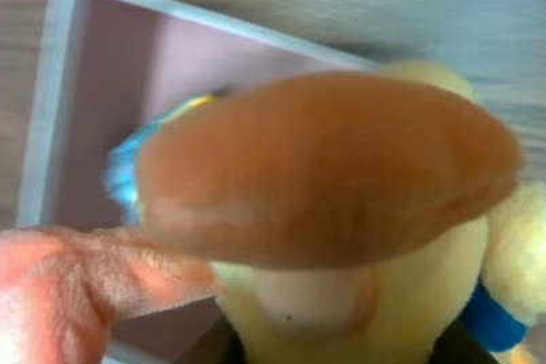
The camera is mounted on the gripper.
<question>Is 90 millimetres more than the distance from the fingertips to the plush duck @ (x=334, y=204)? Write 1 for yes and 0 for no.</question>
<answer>1</answer>
